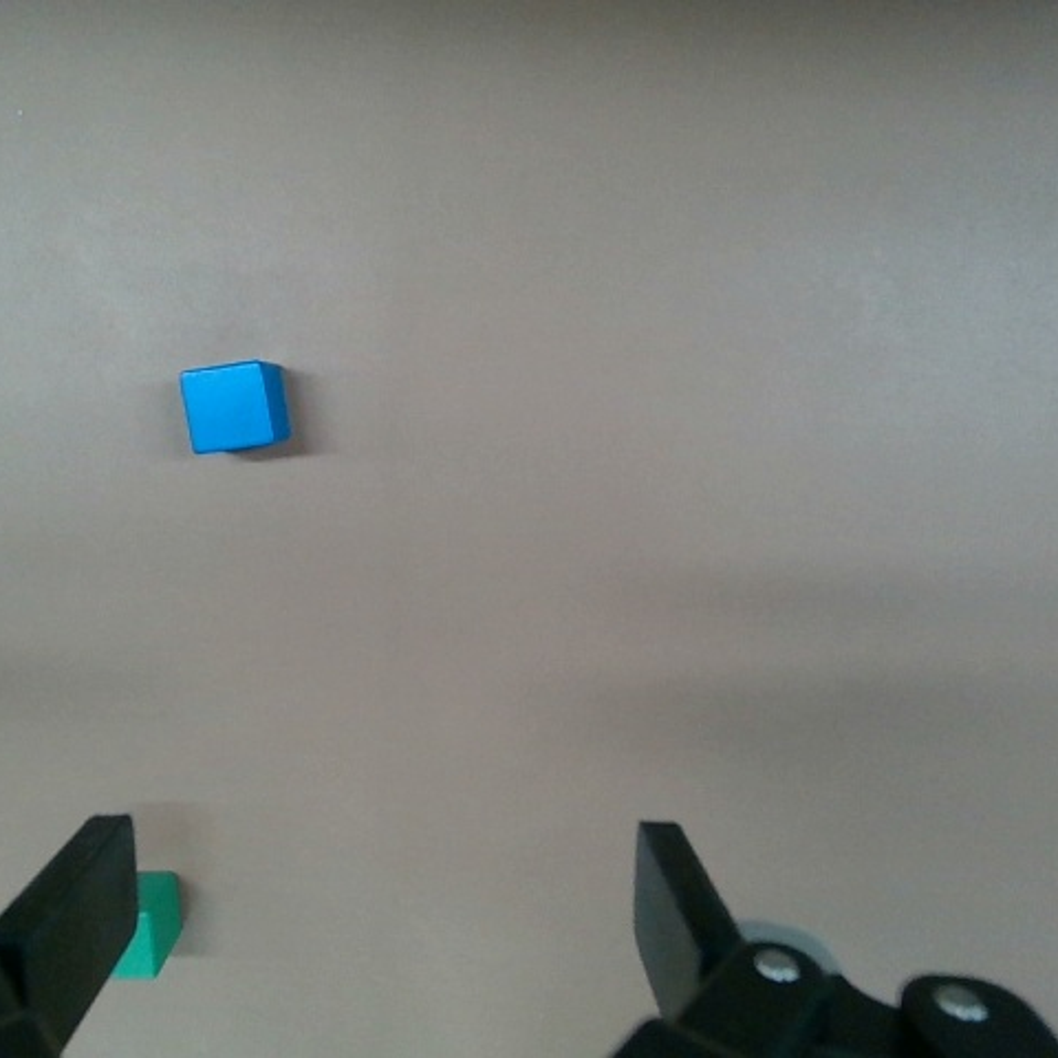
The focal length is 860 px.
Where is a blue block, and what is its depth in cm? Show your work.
Pixel: (236, 406)
Endpoints: (229, 363), (242, 448)
Apparent size = sqrt((242 - 229)**2 + (448 - 363)**2) = 86 px
Physical size ~ 5.0 cm
Distance from the camera = focal length * physical size / apparent size = 860 * 5.0 / 86 = 50.0 cm
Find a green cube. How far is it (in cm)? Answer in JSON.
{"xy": [159, 891], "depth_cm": 57.8}
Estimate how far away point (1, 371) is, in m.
0.545
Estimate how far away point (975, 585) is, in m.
0.549
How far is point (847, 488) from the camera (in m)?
0.541
